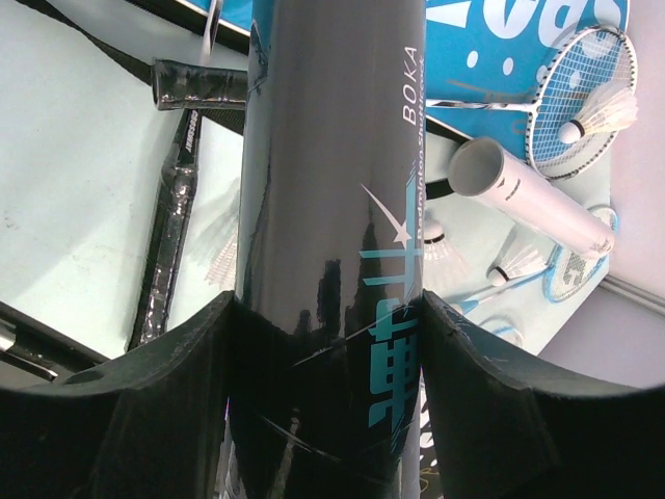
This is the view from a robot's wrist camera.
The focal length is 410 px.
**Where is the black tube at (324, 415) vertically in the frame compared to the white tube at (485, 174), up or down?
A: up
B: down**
B

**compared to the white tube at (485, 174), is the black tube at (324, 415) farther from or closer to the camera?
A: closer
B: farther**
A

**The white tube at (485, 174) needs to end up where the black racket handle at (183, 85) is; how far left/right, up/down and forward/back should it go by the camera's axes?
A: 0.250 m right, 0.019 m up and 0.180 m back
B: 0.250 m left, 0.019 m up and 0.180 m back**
B

